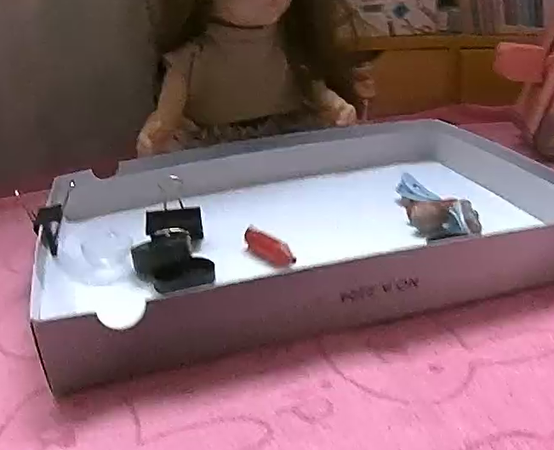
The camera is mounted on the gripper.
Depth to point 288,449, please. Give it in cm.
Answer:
Roughly 21.1 cm
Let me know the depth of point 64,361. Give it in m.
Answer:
Roughly 0.247 m
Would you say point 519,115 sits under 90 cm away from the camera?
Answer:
Yes
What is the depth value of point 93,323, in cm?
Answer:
Roughly 24.5 cm
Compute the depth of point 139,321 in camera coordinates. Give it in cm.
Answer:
Roughly 25.0 cm
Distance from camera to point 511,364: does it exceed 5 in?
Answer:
Yes
